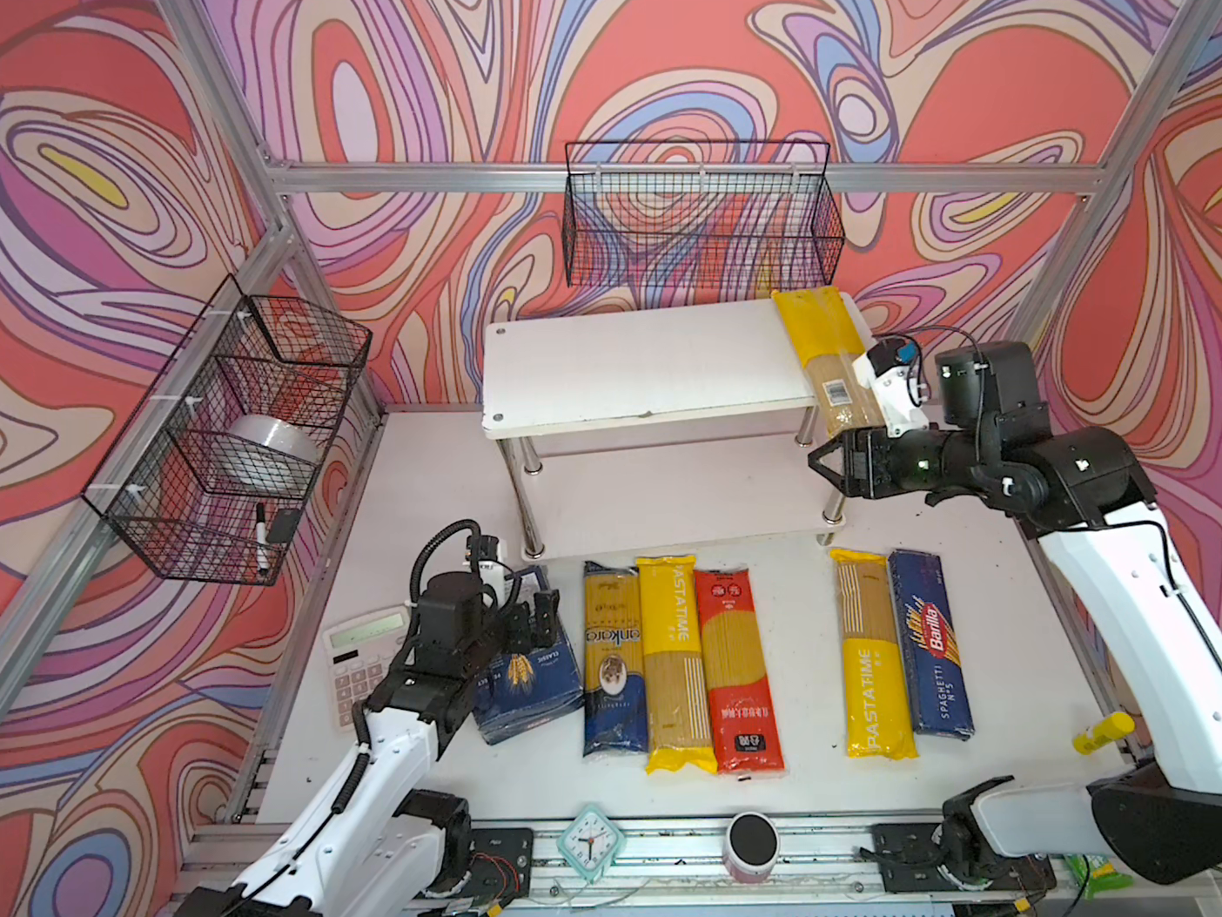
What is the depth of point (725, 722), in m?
0.837
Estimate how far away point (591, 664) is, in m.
0.883
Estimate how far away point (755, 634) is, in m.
0.932
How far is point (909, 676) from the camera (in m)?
0.882
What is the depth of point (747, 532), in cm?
98.2
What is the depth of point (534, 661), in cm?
83.8
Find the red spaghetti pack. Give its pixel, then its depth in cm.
(747, 741), 81.7 cm
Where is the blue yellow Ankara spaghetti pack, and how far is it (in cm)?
(614, 690), 86.0 cm
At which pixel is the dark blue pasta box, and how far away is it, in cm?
(531, 686), 82.0 cm
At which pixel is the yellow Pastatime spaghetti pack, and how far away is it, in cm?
(677, 716), 83.6 cm
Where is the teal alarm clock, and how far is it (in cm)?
(590, 842), 74.3 cm
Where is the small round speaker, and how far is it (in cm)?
(752, 838), 72.1 cm
